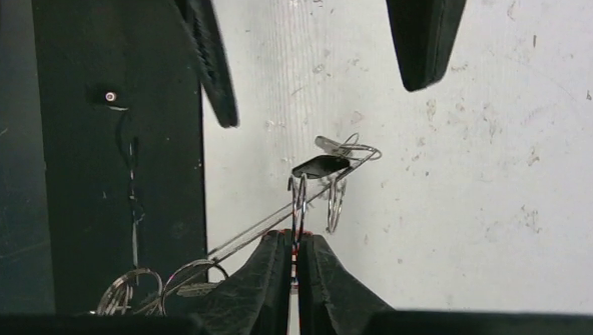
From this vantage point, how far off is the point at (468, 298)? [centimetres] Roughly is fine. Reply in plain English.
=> The camera sees the point at (468, 298) at a depth of 47 cm.
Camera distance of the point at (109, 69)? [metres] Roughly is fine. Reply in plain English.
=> The point at (109, 69) appears at a camera distance of 0.38 m.
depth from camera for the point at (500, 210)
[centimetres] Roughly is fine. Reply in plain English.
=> The range from the camera to the point at (500, 210) is 47 cm.
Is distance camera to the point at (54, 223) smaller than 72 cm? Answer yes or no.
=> yes
